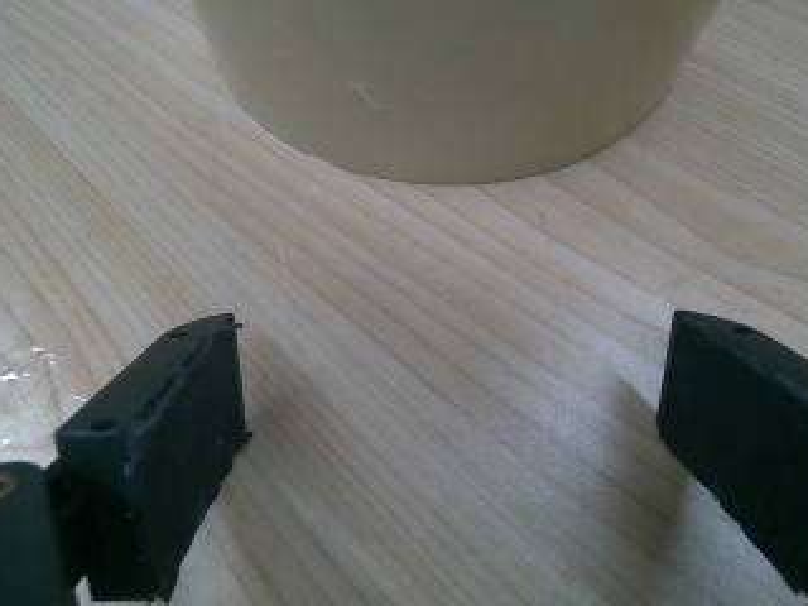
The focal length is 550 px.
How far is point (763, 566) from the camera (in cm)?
9.0
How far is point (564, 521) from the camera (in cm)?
9.4
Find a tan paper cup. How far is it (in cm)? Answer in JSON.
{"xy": [435, 92], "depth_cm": 10.6}
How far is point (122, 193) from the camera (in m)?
0.130
